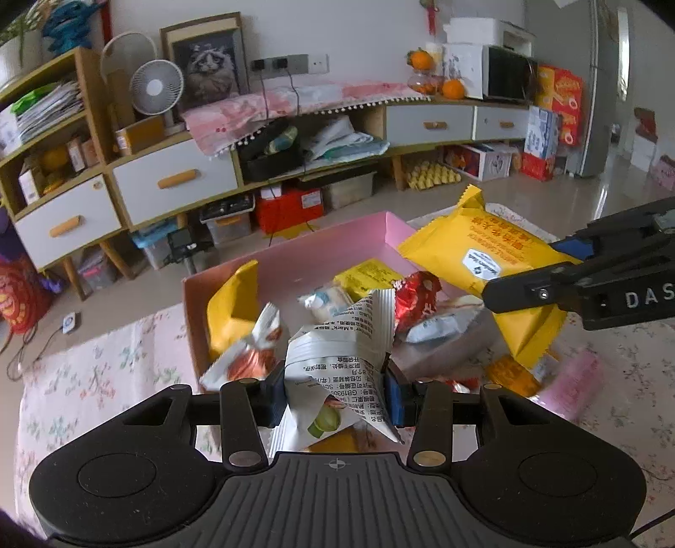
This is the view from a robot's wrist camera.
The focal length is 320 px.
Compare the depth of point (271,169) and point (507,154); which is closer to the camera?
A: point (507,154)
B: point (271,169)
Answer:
B
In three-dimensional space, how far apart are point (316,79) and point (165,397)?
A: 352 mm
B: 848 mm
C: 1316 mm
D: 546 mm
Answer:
C
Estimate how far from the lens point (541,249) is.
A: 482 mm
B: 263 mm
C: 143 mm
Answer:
C
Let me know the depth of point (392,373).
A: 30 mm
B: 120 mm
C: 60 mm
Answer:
B
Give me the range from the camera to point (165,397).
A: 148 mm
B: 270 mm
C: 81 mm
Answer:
C
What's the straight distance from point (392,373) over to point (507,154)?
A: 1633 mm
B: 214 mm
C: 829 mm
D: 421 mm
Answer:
A
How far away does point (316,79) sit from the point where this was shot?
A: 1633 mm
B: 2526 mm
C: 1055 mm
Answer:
C
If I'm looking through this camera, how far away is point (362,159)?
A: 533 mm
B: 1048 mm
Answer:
B
